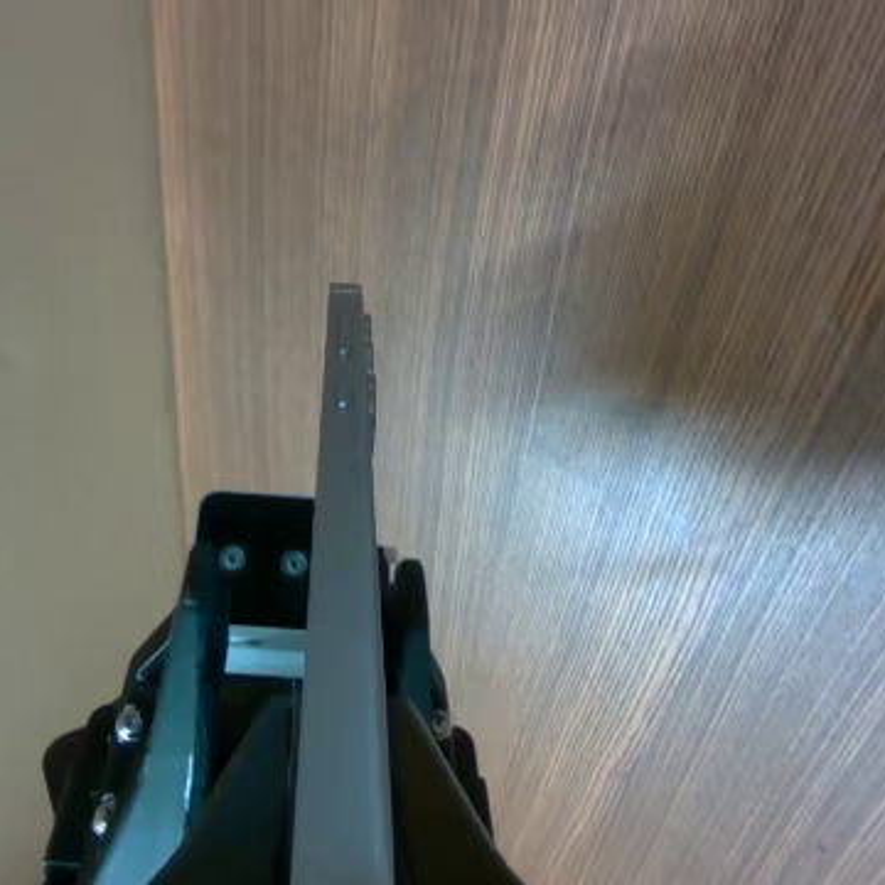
how to center the jaws on the phone at pixel [347, 566]? left or right, up or down, how much
In mm, please.
right: 1 and up: 16
How far must I push the gripper forward so the fingertips line up with the phone at pixel [347, 566]? In mm, please. Leave out the unit.
12
